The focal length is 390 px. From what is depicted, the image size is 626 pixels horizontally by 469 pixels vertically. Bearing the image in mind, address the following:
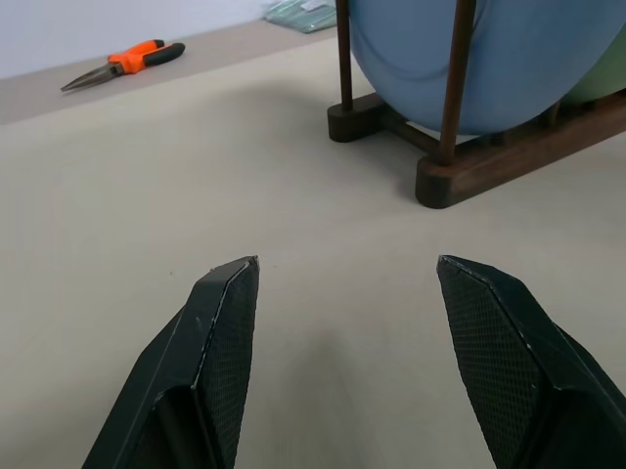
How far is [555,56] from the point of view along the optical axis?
14.3 cm

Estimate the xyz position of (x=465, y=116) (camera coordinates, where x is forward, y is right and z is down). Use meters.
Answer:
(0.181, 0.072, -0.056)

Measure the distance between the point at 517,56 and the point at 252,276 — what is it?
0.438 ft

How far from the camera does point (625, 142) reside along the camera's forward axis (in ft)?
0.761

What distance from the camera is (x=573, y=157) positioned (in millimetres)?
223

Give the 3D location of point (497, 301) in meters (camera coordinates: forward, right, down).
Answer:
(0.073, 0.035, 0.012)

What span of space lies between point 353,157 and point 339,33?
74 mm

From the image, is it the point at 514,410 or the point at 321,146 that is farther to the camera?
the point at 321,146

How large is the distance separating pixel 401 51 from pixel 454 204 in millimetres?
83

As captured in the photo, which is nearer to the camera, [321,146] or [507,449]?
[507,449]

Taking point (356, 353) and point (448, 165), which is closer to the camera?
point (356, 353)

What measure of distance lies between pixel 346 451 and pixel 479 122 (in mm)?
154

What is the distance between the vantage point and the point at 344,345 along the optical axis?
0.454 ft

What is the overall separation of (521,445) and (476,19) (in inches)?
5.89

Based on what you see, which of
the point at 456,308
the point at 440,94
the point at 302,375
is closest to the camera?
the point at 456,308

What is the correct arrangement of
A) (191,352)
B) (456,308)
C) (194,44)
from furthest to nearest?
(194,44) > (456,308) > (191,352)

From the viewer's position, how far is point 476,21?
0.490ft

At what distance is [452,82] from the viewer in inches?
6.58

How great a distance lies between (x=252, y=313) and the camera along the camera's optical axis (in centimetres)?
10.0

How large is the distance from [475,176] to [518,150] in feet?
0.104

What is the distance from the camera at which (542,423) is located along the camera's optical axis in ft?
0.199

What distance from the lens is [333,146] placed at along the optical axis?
0.259 meters

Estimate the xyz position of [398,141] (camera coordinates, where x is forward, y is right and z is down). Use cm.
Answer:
(25.5, 5.7, -6.3)
